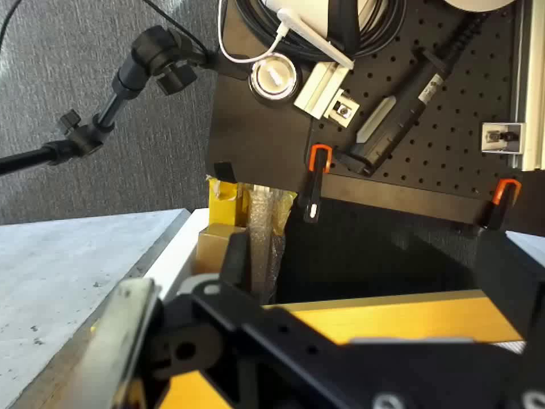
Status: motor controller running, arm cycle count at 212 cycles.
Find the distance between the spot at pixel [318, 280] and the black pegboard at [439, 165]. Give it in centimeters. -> 93.5 cm.
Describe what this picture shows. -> A view from above shows a cluttered work area with a black perforated board holding cables and a dark handheld tool, two black and orange clamps, a jointed black arm over a grey floor, and blurry dark gripper parts in the foreground.
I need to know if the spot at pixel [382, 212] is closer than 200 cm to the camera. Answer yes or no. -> Yes.
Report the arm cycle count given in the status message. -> The arm cycle count is 212 cycles.
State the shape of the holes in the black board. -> Small and round
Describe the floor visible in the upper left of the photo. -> The floor is dark grey with a slightly streaked texture.
